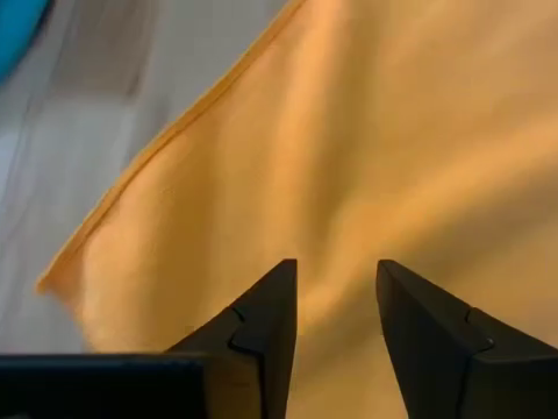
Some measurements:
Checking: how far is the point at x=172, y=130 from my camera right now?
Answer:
14.4cm
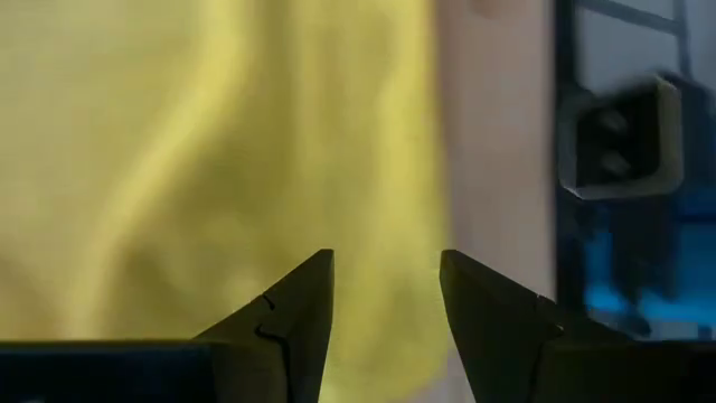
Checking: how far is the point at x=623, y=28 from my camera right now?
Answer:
20.6cm
